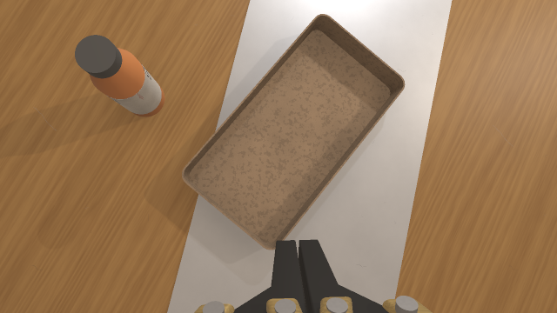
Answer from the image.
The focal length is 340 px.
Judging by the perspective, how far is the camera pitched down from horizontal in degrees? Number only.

82

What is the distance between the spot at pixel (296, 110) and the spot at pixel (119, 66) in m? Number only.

0.20

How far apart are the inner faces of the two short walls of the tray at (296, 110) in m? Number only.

0.23

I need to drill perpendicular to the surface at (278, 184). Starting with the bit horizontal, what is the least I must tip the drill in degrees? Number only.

90

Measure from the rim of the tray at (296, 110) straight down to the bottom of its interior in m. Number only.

0.03

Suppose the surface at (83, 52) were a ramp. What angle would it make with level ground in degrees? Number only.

0

